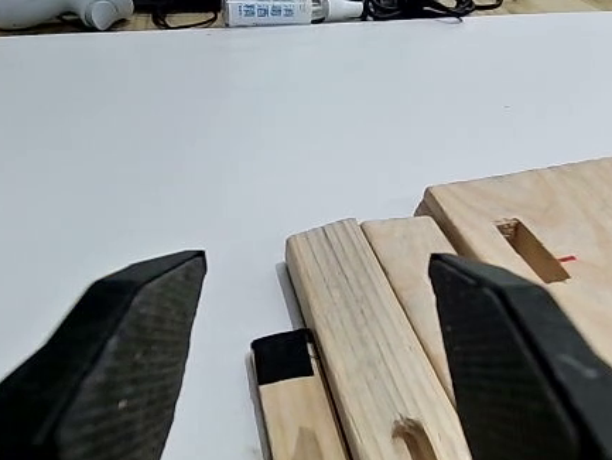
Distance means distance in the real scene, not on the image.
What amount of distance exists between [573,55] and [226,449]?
43.6 centimetres

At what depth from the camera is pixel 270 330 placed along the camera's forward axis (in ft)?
0.590

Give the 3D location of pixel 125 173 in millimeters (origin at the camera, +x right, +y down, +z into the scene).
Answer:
(-106, -33, 258)

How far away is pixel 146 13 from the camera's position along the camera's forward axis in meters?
0.461

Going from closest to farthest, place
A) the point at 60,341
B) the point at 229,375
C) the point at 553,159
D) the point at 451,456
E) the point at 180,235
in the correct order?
1. the point at 60,341
2. the point at 451,456
3. the point at 229,375
4. the point at 180,235
5. the point at 553,159

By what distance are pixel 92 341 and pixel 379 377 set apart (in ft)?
0.344

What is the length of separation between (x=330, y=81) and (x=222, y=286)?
0.217m

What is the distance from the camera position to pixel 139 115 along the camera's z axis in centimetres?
30.5

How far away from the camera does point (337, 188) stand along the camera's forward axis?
0.824 feet

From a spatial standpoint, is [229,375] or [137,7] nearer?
[229,375]

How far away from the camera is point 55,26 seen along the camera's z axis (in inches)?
17.07

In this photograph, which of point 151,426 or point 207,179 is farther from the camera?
point 207,179

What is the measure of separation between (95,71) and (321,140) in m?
0.198

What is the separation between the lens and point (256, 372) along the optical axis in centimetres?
16.1

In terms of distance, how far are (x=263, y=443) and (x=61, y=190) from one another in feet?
0.604

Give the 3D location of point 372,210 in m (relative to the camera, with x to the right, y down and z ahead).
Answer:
(0.037, -0.011, 0.238)

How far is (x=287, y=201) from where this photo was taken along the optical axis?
0.794 feet

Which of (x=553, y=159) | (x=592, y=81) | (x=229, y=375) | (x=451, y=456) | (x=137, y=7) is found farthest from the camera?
(x=137, y=7)

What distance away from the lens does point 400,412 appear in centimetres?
13.4

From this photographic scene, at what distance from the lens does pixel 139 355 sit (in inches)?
2.69

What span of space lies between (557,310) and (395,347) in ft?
0.300

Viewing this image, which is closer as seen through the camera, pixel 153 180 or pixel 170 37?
pixel 153 180

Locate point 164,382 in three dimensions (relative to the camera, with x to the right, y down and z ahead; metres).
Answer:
(-0.025, 0.028, 0.077)
